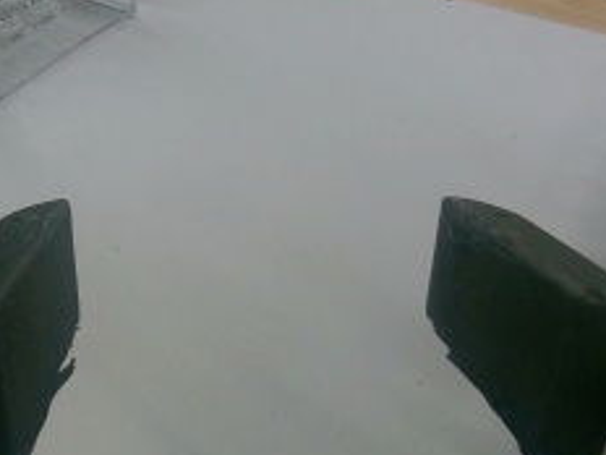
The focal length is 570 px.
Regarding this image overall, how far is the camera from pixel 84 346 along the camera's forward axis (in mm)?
201

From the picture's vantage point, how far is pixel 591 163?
28.6cm

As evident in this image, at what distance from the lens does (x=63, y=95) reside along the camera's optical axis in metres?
0.308

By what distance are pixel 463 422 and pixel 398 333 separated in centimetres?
3.7

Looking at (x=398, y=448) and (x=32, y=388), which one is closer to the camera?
(x=32, y=388)

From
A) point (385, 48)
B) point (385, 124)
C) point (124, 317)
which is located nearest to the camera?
point (124, 317)

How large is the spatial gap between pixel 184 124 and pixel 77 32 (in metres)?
0.120

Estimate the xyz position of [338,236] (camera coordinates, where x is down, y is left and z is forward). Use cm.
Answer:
(0.4, -1.4, 24.6)

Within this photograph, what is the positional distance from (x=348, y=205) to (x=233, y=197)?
0.169 feet

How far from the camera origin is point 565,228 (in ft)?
0.839

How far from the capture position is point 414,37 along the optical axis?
1.179 feet

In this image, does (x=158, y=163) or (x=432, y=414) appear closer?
(x=432, y=414)

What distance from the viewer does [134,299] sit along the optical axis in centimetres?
21.7

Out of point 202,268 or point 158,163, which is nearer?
point 202,268

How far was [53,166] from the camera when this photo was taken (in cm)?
26.7

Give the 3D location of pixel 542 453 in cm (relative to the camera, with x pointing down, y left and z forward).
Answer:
(3.1, -3.2, 8.1)

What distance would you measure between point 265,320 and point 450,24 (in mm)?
246

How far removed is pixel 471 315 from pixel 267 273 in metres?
0.142

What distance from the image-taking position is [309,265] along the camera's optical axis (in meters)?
0.234

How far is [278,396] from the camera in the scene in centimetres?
19.4

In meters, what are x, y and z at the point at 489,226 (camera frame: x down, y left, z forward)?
(0.000, -0.028, 0.093)

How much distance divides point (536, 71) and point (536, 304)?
0.289m

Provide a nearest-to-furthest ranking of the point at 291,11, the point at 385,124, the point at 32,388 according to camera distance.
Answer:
the point at 32,388 < the point at 385,124 < the point at 291,11
